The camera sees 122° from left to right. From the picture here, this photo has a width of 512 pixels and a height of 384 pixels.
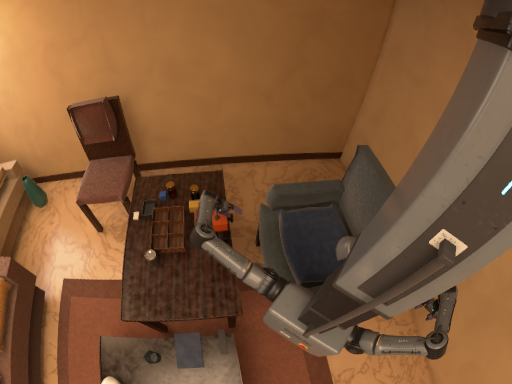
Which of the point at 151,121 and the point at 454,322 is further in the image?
the point at 151,121

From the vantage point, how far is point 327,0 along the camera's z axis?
5.547 feet

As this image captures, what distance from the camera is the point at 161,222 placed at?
150.7 cm

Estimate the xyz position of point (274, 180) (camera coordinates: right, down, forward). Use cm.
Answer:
(23.4, -14.5, 303.3)

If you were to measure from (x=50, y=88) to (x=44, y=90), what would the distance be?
9.3cm

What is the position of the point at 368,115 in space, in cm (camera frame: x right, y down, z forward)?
(138.5, -94.2, 263.7)

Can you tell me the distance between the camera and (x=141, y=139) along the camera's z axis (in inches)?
101.58

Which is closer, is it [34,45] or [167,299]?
[167,299]

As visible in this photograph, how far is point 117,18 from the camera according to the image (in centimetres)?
148.5

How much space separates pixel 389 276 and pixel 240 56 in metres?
2.293

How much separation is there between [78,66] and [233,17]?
5.215 ft

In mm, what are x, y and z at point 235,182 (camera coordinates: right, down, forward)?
(-252, -117, 2953)

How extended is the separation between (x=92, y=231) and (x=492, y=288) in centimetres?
388.2

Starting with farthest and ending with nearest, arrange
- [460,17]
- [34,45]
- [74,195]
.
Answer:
[74,195] > [34,45] > [460,17]

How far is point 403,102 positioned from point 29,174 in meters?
4.944

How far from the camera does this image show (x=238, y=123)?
2.696m

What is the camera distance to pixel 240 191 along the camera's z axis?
2.869 meters

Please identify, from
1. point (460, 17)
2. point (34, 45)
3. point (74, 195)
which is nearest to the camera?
point (460, 17)

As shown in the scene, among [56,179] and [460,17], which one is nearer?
[460,17]

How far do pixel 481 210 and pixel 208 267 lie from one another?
1.392 m

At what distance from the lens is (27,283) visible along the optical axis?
1353mm

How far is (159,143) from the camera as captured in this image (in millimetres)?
2686

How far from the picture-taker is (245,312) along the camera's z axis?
1.951 m
